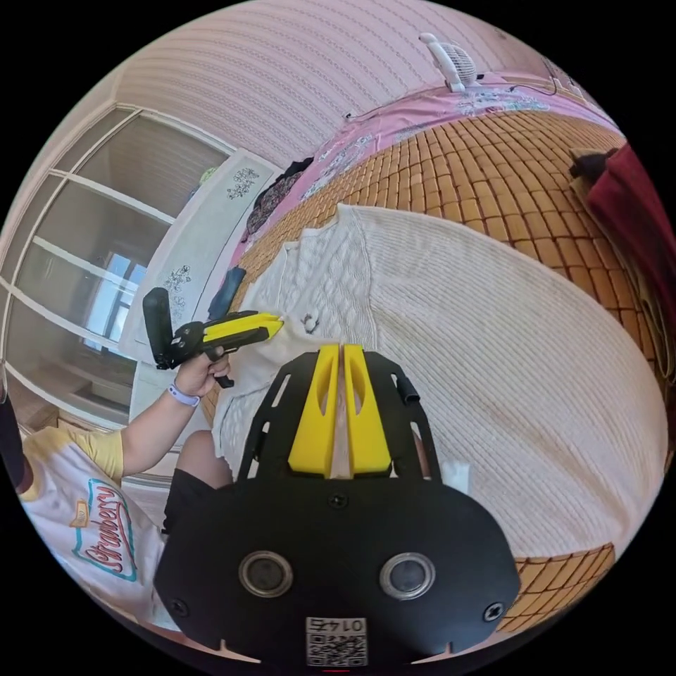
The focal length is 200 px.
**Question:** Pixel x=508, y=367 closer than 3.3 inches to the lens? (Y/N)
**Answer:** N

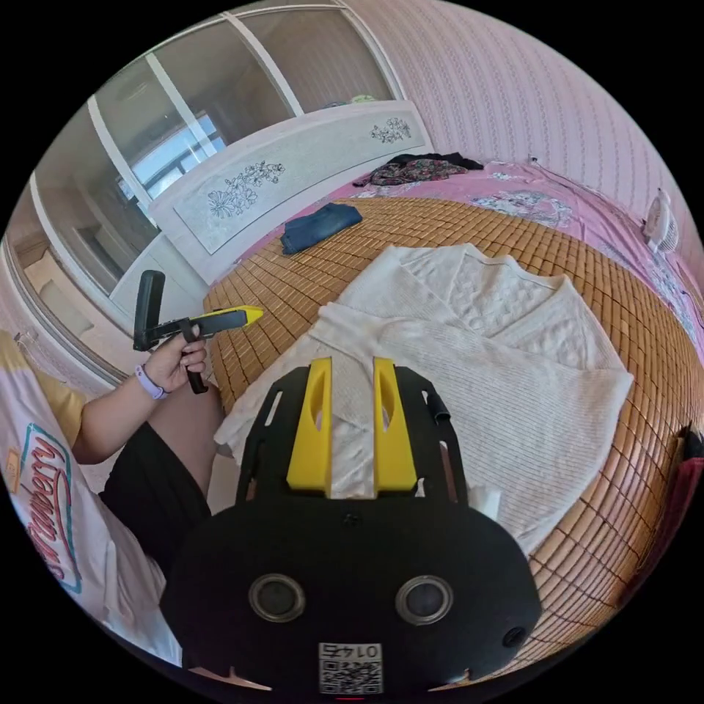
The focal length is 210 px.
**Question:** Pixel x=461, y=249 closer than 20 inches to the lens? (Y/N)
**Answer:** Y

